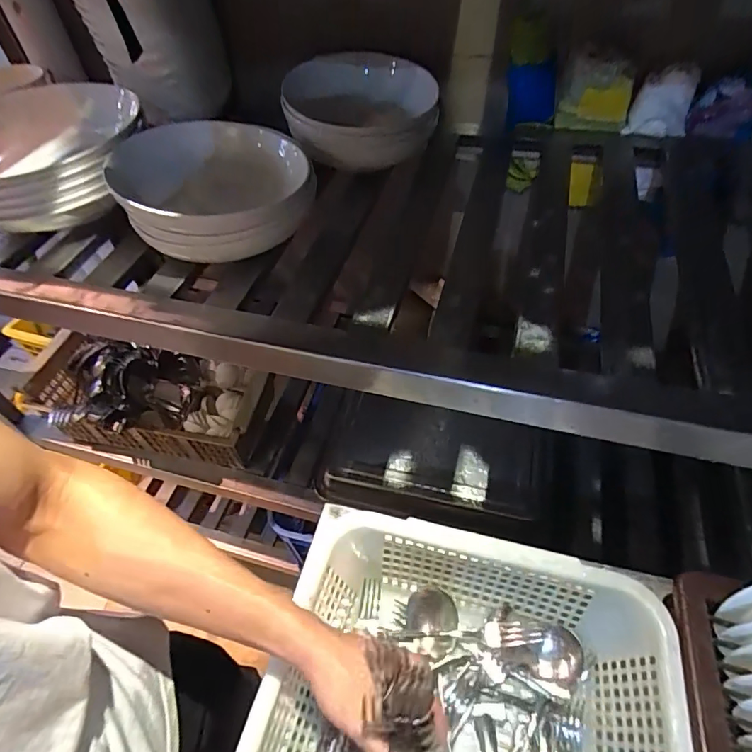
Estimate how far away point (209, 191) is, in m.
0.500
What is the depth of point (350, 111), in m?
0.587
